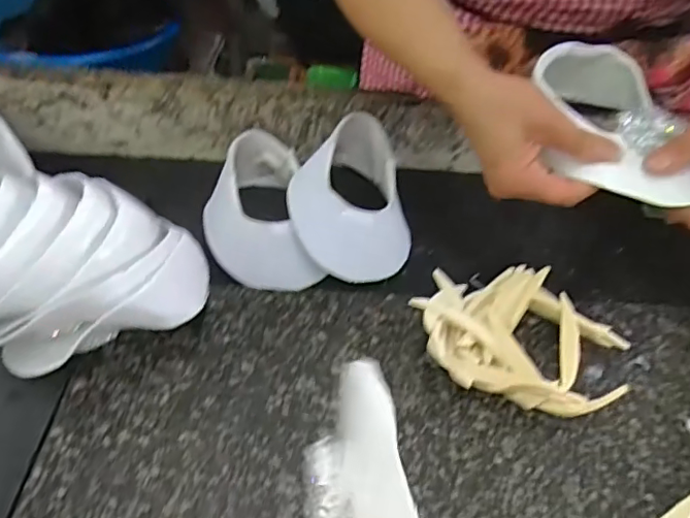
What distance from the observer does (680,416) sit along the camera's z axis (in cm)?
42.2

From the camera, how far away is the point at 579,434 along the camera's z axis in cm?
41.1

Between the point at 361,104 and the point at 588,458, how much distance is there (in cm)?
37.9

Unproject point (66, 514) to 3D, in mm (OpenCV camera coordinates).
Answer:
(-176, 161, 367)

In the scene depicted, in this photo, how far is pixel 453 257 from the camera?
1.811ft

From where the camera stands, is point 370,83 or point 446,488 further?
point 370,83

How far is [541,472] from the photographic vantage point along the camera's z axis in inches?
15.41

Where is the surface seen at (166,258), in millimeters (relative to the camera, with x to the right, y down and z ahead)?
(-133, 0, 432)

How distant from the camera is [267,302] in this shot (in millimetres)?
487

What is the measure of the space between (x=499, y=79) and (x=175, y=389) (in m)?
0.325

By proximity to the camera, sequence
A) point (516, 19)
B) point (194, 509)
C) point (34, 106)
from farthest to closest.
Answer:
1. point (34, 106)
2. point (516, 19)
3. point (194, 509)

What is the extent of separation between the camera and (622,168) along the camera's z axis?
0.393m

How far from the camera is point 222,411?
1.374 feet

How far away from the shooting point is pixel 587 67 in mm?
461

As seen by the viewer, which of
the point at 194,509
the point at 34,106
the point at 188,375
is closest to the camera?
the point at 194,509

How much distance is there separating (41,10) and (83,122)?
688 millimetres

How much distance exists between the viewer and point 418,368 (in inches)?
17.60

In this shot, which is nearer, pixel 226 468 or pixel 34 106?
pixel 226 468

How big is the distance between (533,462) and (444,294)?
5.38 inches

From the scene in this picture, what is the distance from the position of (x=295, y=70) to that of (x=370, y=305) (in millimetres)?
947

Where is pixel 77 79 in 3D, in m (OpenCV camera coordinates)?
(-0.265, -0.178, 0.578)

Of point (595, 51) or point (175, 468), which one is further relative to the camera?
point (595, 51)

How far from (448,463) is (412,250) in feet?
0.715
